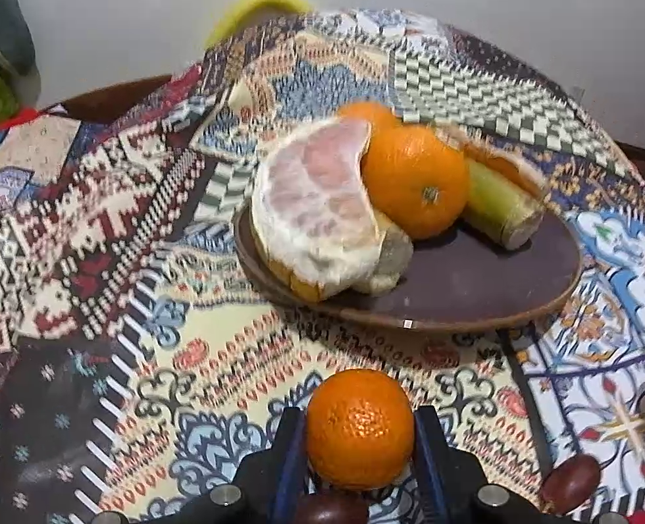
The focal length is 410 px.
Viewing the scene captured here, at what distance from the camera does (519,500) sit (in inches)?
2.54

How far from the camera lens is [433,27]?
0.518 metres

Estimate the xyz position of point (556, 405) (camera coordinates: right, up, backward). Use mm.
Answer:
(101, -60, -146)

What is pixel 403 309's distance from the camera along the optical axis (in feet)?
0.560

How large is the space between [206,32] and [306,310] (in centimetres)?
135.4

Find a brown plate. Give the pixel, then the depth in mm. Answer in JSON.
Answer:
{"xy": [491, 281], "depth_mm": 197}

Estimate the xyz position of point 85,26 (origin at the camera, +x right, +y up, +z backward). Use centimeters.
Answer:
(-84.1, 85.2, -106.4)

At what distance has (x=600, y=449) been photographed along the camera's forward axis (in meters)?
0.128

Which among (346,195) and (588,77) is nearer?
(346,195)

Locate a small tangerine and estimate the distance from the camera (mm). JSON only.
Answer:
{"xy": [361, 427], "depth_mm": 101}

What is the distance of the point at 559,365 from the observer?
162 mm

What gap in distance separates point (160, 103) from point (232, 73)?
9.7cm

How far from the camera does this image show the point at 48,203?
0.228m

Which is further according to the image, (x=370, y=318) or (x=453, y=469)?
(x=370, y=318)

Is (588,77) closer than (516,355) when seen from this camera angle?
No

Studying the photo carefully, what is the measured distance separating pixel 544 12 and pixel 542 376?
1.595 metres

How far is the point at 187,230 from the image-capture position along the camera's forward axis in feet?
0.743

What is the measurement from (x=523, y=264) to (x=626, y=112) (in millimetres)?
1979

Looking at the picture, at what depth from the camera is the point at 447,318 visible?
15.4 centimetres
